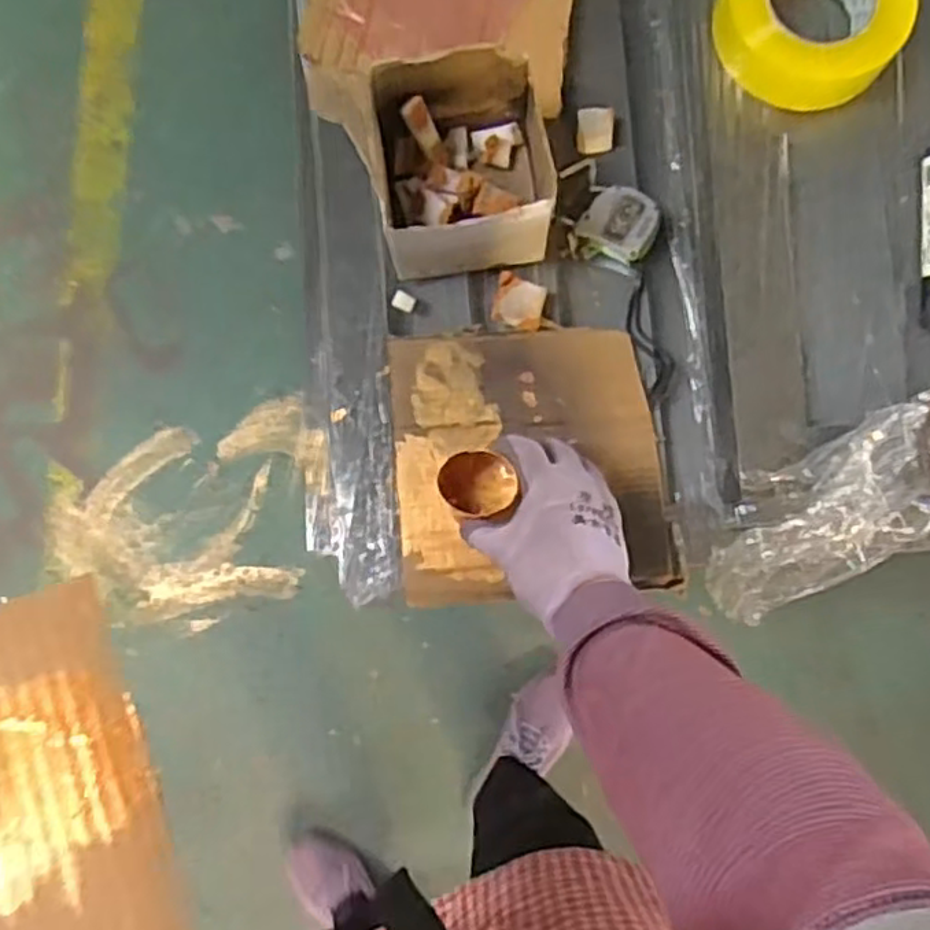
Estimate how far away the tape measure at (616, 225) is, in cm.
72.3
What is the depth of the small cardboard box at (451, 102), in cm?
67.9
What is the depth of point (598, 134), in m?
0.734
